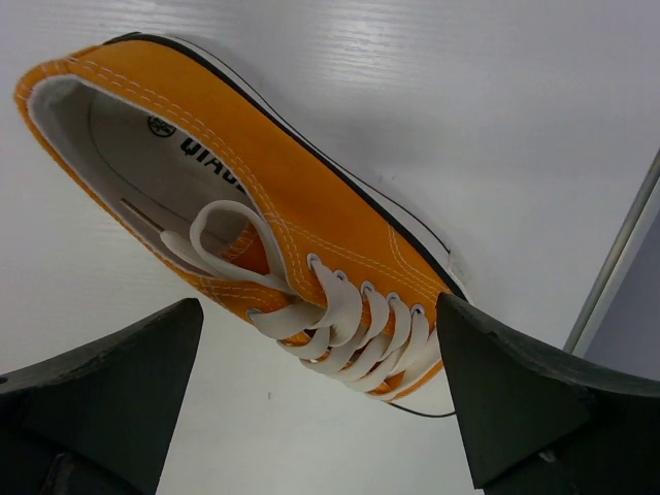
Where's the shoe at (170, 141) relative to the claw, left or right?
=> left
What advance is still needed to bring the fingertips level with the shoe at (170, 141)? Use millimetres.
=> 54
